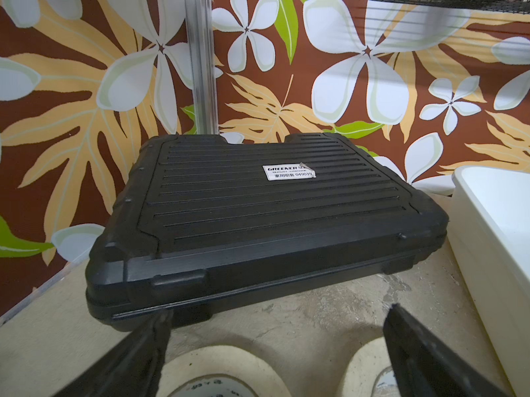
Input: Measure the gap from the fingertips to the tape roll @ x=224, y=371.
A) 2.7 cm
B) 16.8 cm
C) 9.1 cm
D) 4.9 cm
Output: C) 9.1 cm
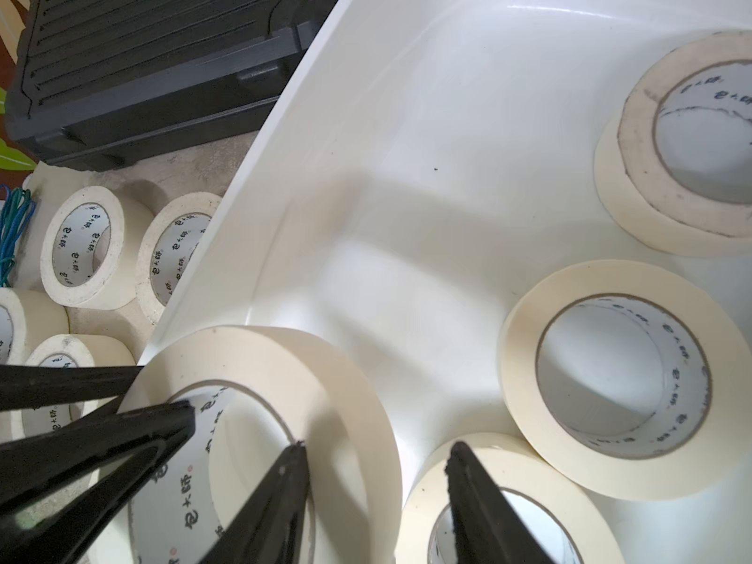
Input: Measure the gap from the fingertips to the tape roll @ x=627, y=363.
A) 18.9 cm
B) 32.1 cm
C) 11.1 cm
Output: A) 18.9 cm
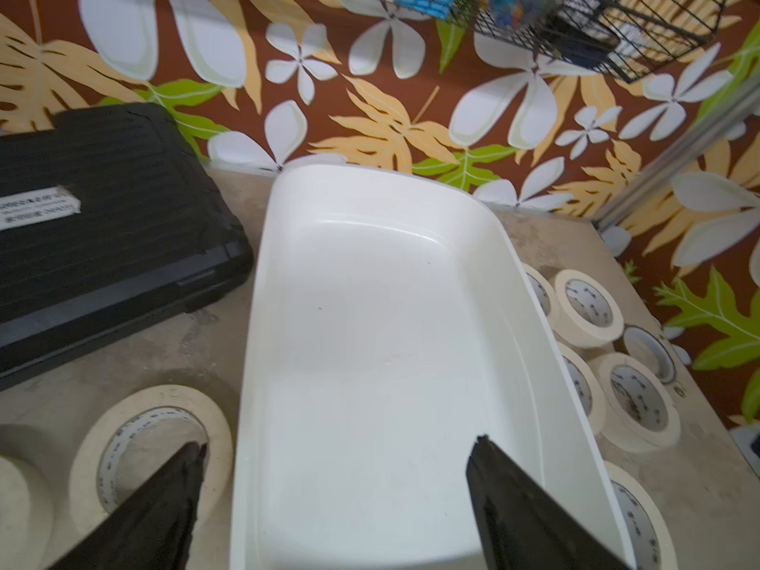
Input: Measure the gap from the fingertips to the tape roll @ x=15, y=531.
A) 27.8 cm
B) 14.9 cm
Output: A) 27.8 cm
